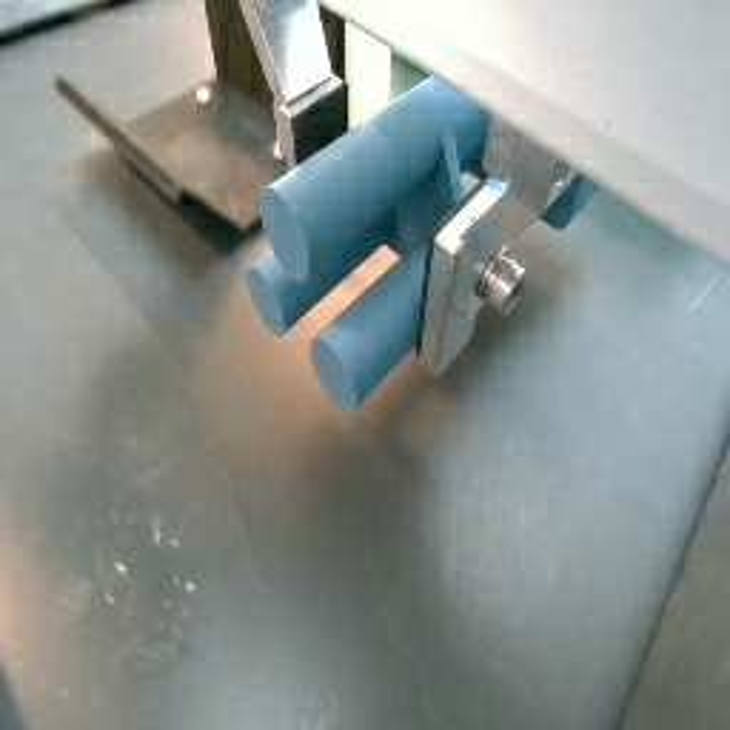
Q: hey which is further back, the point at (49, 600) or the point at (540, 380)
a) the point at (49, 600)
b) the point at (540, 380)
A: b
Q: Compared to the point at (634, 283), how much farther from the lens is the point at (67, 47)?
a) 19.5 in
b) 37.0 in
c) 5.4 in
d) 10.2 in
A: c
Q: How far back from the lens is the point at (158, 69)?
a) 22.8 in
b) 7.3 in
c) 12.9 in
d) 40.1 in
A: c
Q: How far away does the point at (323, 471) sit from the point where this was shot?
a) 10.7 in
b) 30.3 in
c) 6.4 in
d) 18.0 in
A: c
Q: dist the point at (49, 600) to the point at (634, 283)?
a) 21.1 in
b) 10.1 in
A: b
